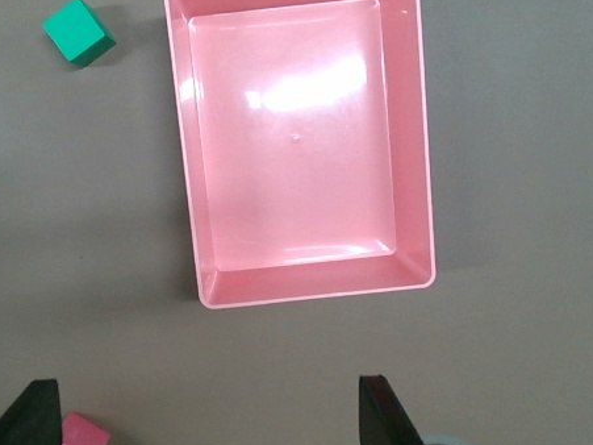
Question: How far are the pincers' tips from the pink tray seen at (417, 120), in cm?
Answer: roughly 41.1 centimetres

